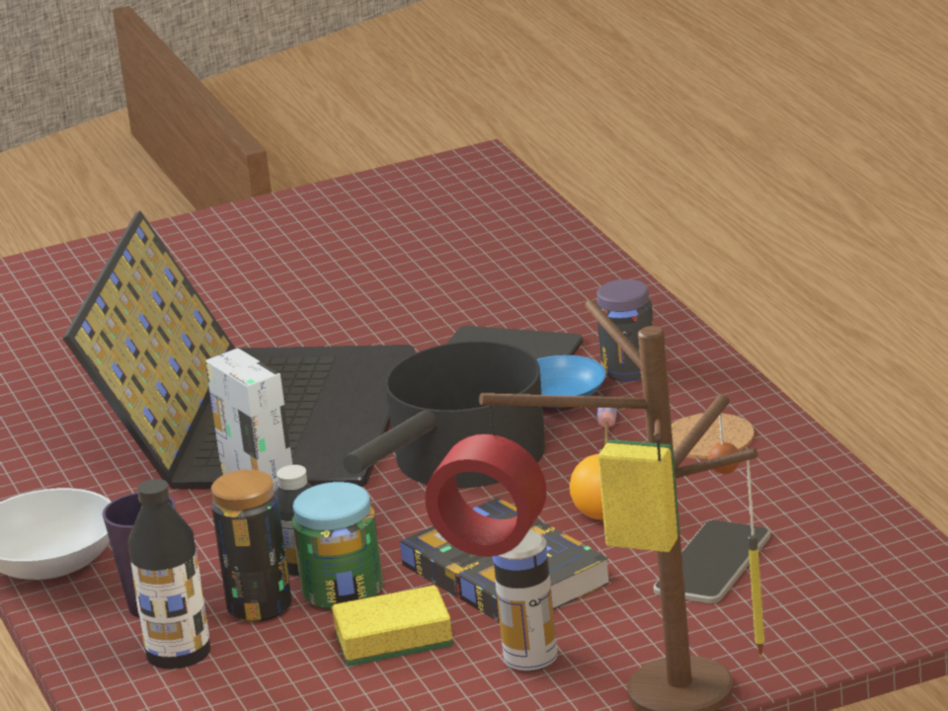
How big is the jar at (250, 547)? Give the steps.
Real size: about 15.5 cm
Edge pixels: (240, 470), (261, 620)
Size in the image = sqrt((261 - 240)^2 + (620 - 470)^2) = 151 px
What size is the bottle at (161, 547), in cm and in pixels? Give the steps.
Real size: about 19.7 cm
Edge pixels: (151, 479), (180, 667)
Size in the image = sqrt((180 - 151)^2 + (667 - 479)^2) = 190 px
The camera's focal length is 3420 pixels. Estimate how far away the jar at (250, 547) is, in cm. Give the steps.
Depth = focal length * real size / size in the image = 3420 * 15.5 / 151 = 351.1 cm
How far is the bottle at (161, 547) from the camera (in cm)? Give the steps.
Depth = focal length * real size / size in the image = 3420 * 19.7 / 190 = 354.6 cm
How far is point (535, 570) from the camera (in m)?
3.29
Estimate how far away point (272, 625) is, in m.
3.46
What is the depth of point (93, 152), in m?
6.63
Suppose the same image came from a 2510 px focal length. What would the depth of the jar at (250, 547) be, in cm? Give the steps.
Depth = focal length * real size / size in the image = 2510 * 15.5 / 151 = 257.6 cm
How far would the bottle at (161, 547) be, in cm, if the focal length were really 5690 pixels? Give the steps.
Depth = focal length * real size / size in the image = 5690 * 19.7 / 190 = 590.0 cm
